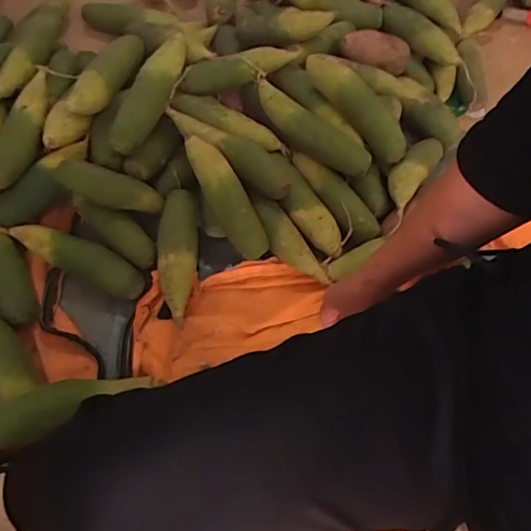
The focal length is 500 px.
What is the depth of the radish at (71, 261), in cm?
75.5
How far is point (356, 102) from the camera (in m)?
0.798
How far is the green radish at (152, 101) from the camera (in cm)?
77.6
